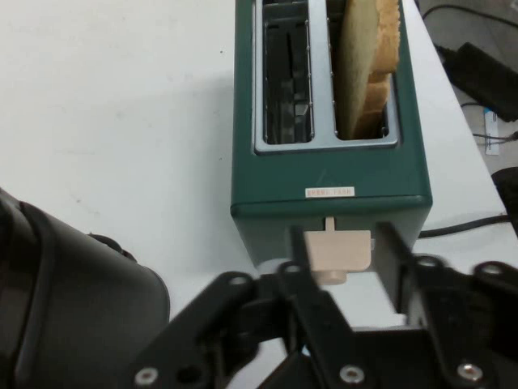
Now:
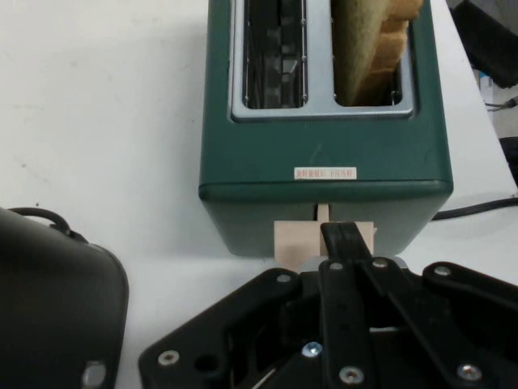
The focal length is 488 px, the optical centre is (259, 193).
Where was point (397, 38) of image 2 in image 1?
[382, 86]
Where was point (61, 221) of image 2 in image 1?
[114, 244]
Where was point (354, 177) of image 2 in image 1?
[353, 194]
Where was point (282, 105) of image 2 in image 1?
[296, 141]
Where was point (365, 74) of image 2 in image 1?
[359, 114]
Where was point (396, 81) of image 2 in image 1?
[385, 119]
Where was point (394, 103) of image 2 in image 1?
[384, 136]
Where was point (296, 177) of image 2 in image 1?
[307, 195]
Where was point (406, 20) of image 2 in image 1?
[388, 73]
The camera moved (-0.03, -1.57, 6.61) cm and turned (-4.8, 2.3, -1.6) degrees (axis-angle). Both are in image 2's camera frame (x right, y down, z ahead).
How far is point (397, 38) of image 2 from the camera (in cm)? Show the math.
Match in image 1: (382, 86)
Lens distortion: small
With the camera's turn undone = (382, 86) rotated by (4.8, -2.3, 1.6) degrees = (367, 47)
Disparity in x = 367 - 397 = -30 px
Pixels from centre = 367 - 259 = 108 px
Depth = (focal length * move right - pixels from centre * move ahead) / disparity = (488 * (-0.03) - 108 * 6.61) / (-30) = (-14.64 - 713.88) / (-30) = -728.52 / (-30) = 24.3 cm
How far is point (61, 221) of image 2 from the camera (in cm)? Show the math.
Match in image 1: (114, 244)
Lens distortion: small
With the camera's turn undone = (114, 244) rotated by (4.8, -2.3, 1.6) degrees = (92, 199)
Disparity in x = 92 - 61 = 31 px
Pixels from centre = 92 - 259 = -167 px
Depth = (focal length * move right - pixels from centre * move ahead) / disparity = (488 * (-0.03) - (-167) * 6.61) / 31 = (-14.64 - (-1103.87)) / 31 = 1089.23 / 31 = 35.1 cm
